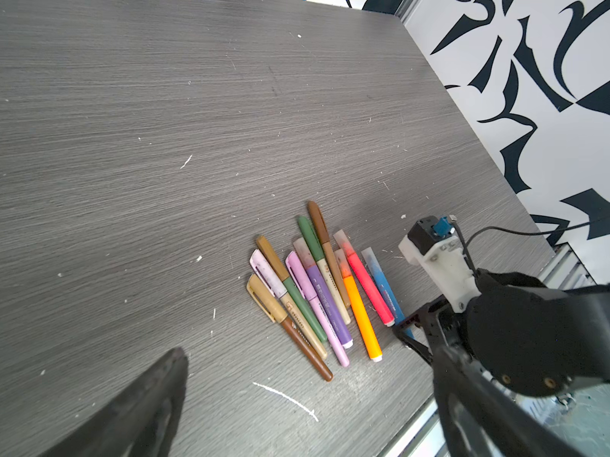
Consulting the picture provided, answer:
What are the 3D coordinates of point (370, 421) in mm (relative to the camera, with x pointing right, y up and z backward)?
(73, -201, -291)

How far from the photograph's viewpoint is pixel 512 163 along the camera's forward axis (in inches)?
25.22

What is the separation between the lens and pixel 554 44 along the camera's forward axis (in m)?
0.522

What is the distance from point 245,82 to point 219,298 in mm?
313

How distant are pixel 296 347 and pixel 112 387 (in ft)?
0.546

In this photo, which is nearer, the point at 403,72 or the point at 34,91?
the point at 34,91

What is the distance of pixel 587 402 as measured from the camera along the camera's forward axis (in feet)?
1.393

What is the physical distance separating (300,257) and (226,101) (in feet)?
0.795

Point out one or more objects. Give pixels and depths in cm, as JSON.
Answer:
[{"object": "grey wood-grain table", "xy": [91, 158], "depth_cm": 27.3}]

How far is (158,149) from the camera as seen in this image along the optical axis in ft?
1.002

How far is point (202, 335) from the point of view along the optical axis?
0.835ft

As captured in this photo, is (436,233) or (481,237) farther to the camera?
(481,237)

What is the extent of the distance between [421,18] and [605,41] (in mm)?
409

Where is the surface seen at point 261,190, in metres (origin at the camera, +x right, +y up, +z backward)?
(-0.058, 0.048, -0.341)

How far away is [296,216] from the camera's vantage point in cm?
34.8

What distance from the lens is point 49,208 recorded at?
24.3 centimetres

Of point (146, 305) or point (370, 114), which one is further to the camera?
point (370, 114)

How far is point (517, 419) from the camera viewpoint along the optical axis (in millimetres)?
64
